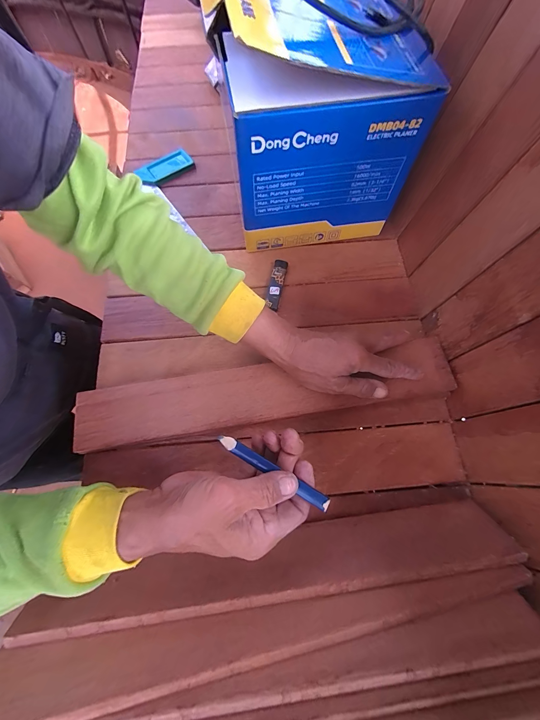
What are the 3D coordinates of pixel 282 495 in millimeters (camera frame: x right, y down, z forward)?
(10, 103, 218)

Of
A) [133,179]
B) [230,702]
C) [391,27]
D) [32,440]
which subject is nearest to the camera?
[230,702]

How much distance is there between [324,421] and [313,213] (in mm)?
264

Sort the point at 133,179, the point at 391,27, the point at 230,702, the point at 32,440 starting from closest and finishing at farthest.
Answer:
the point at 230,702 < the point at 133,179 < the point at 391,27 < the point at 32,440

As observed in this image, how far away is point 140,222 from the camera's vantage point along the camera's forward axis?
0.239 meters

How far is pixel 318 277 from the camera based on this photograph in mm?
405

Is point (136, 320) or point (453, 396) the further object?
point (136, 320)

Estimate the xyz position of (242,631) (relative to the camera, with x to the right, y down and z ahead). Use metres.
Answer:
(-0.021, 0.205, 0.215)

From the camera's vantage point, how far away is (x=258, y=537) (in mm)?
201

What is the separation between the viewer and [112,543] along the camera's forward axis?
0.638 feet

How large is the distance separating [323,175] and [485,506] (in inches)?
15.43

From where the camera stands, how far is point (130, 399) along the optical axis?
31.8cm

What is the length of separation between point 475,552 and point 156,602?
271 millimetres

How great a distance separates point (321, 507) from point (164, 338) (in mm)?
273

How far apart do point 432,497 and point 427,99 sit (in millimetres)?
393

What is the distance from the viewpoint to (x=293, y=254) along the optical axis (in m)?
0.416

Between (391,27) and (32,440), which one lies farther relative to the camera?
(32,440)

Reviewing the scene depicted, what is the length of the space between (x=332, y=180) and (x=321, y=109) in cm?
7.8

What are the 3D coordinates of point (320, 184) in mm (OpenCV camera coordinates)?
(59, -205, 333)

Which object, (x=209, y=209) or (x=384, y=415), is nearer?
(x=384, y=415)

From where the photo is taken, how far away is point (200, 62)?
22.64 inches

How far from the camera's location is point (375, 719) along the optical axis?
19.0cm

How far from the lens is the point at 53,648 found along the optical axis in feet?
0.715
